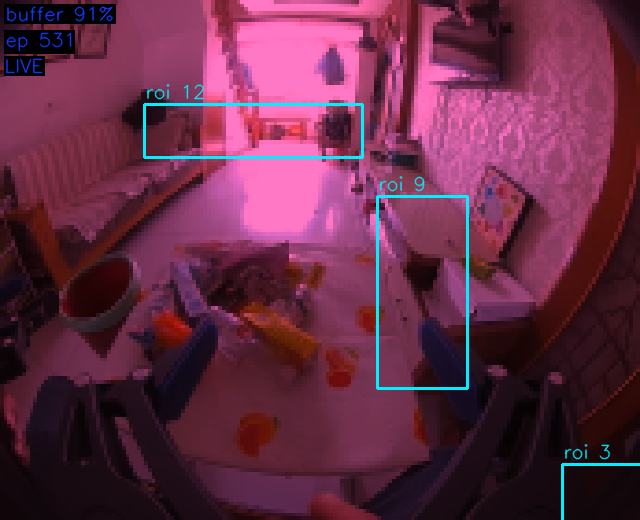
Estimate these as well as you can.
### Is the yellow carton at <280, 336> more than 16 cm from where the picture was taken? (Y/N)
Y

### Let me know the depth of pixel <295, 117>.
428.7 cm

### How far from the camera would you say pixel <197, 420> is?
25.0 cm

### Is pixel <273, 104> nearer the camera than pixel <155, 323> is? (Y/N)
N

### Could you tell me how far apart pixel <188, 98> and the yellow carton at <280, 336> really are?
255.4 cm

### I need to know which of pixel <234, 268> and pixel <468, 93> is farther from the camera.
pixel <468, 93>

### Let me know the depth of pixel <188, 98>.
184.9 cm

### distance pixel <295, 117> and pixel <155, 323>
483.3 cm

